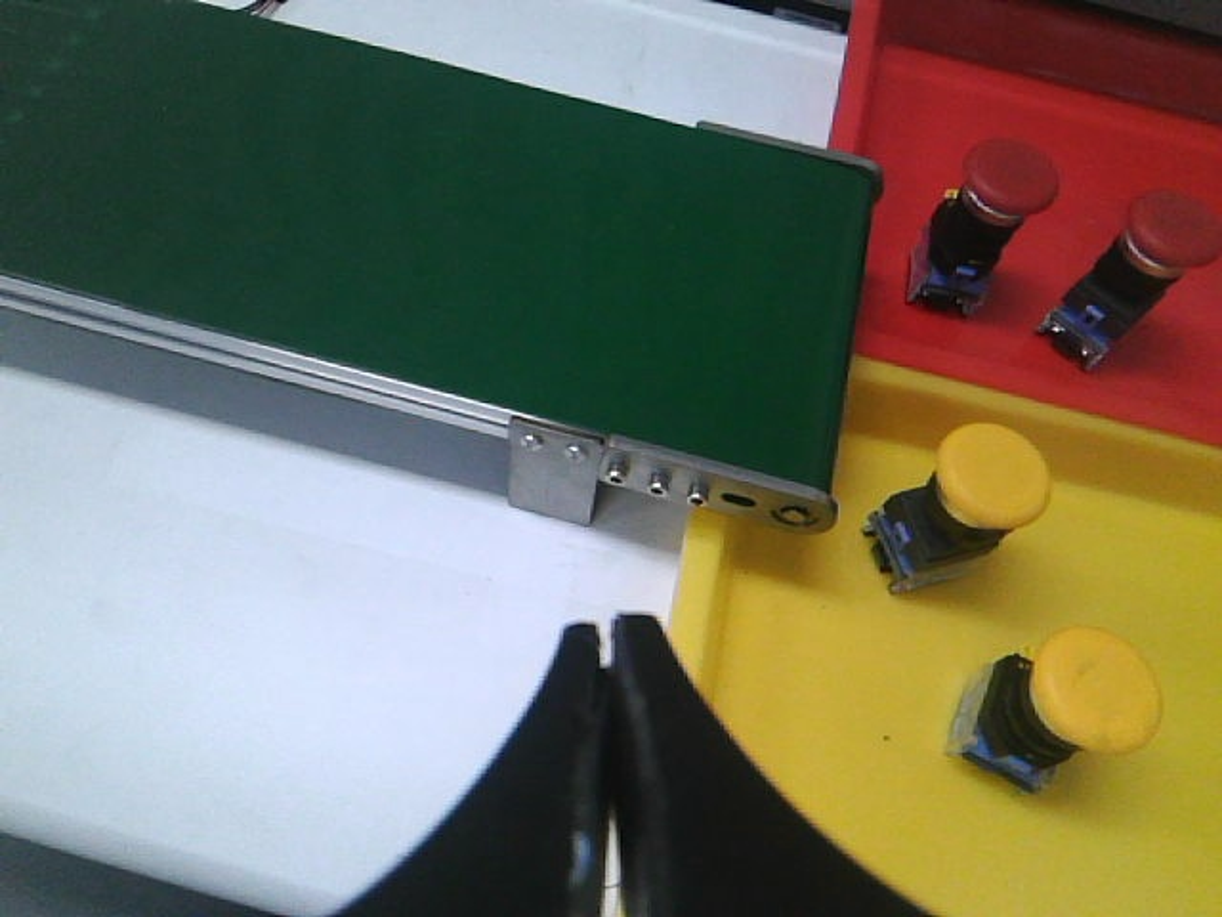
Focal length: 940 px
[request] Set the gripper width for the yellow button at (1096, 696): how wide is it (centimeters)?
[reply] 3.7
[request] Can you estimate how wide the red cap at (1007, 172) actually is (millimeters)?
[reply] 36
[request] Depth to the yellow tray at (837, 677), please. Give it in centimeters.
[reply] 34.6
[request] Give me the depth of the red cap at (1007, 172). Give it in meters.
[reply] 0.371
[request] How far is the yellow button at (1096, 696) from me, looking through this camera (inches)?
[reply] 10.9
